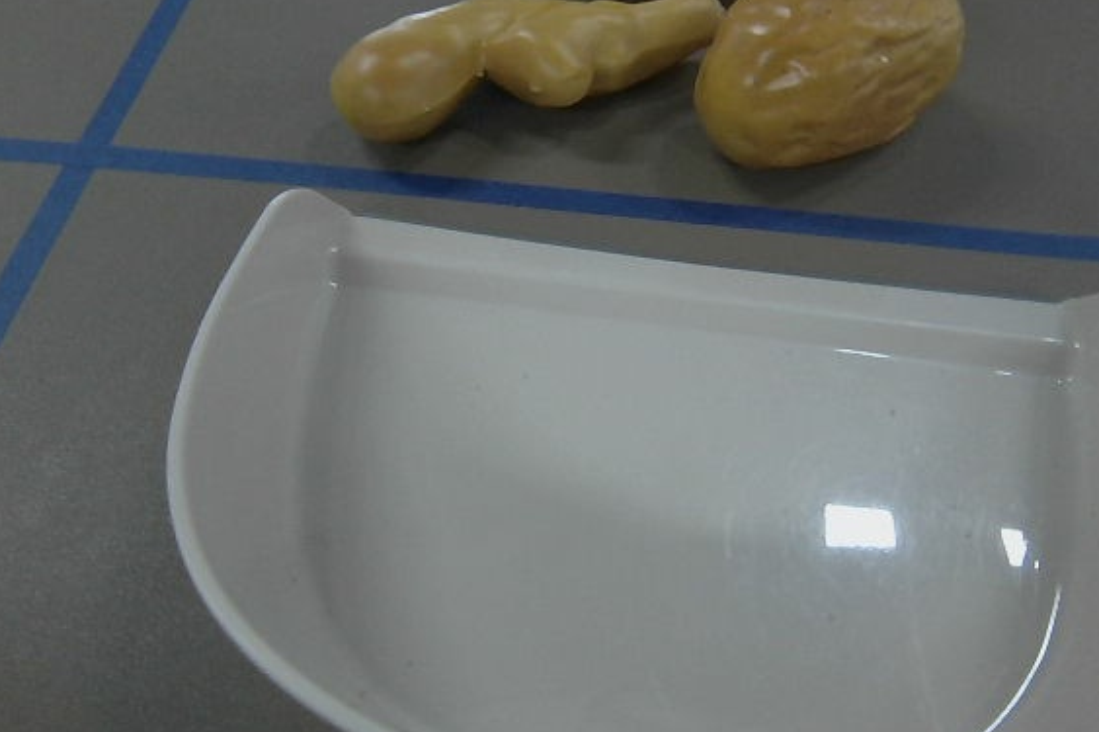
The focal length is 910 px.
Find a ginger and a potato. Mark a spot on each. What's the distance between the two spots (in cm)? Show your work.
Ginger: pixel (559, 51), depth ≈ 28.9 cm
Potato: pixel (836, 49), depth ≈ 26.4 cm
Offset across the image ≈ 8.2 cm
Depth offset = 28.9 - 26.4 = 2.5 cm
Distance = √(offset across the image² + depth offset²) = √(8.2² + 2.5²) = 8.6 cm
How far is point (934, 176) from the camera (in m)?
0.305
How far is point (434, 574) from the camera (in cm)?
21.7
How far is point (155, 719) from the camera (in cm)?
19.6
